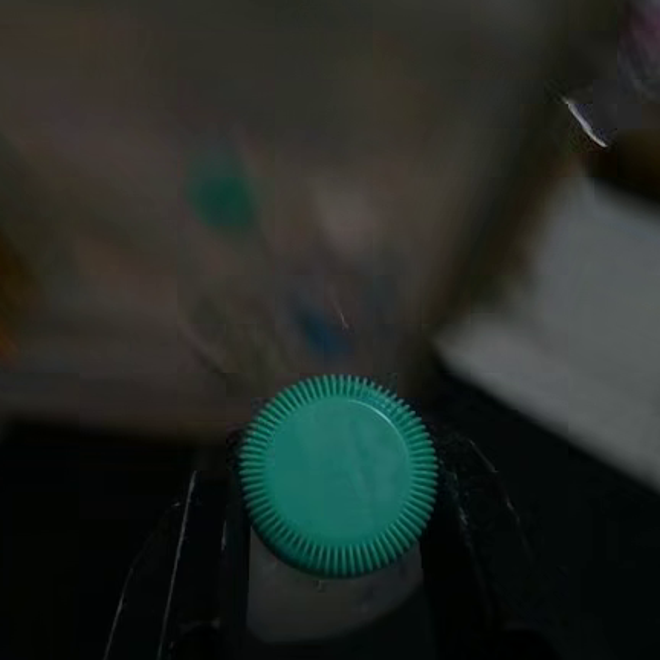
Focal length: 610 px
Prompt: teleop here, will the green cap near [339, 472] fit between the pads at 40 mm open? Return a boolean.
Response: true

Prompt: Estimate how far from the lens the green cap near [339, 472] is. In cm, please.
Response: 8.6 cm

